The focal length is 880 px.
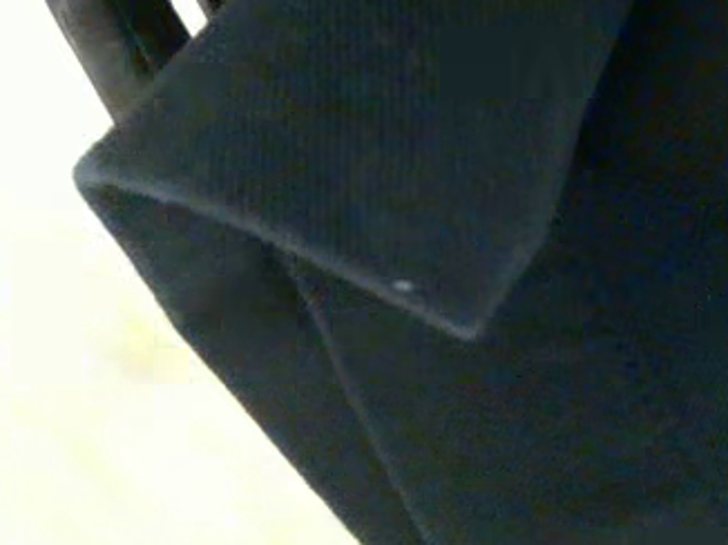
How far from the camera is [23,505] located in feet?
1.826

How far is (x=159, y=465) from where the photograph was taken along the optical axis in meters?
0.561

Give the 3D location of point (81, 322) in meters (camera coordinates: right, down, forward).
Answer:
(-0.174, 0.030, 0.564)

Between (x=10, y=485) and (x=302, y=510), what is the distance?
0.578 ft

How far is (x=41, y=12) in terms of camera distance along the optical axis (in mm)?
575

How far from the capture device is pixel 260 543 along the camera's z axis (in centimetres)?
56.0

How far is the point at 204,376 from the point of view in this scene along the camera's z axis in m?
0.566

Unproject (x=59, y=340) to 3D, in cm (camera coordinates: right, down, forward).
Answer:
(-18.7, 4.1, 56.3)

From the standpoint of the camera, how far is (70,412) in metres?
0.561

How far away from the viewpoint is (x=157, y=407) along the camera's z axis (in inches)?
22.15

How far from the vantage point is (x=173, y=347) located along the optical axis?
22.26 inches

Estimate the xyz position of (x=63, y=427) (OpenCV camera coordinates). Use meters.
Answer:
(-0.182, 0.094, 0.560)

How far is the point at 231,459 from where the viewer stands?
0.562 meters
